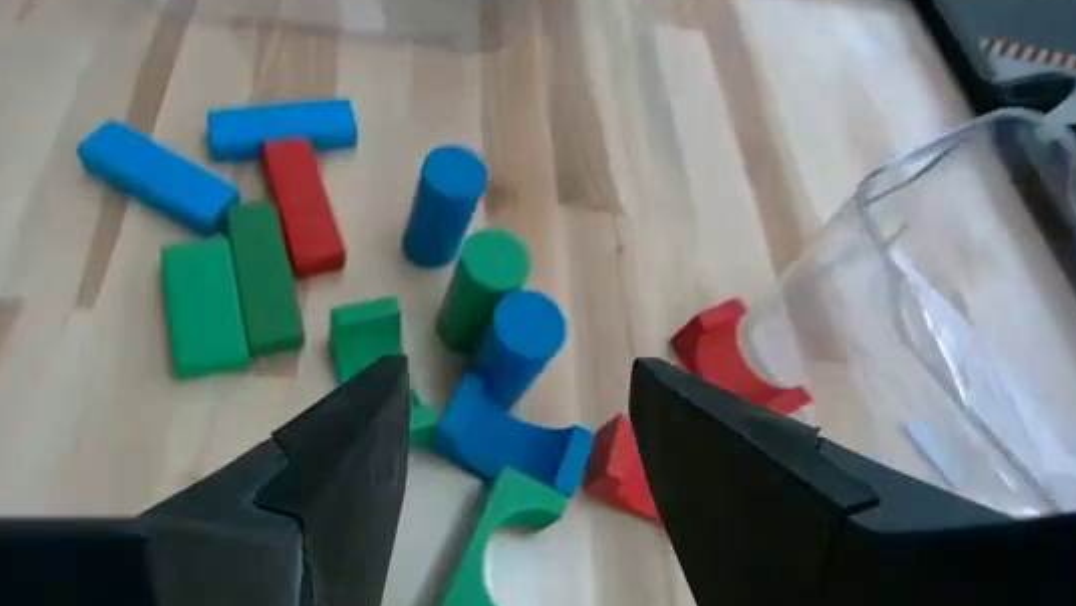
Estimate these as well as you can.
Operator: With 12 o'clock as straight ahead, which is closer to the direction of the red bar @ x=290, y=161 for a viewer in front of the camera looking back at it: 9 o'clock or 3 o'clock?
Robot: 3 o'clock
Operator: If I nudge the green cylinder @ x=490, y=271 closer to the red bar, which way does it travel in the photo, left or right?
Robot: left
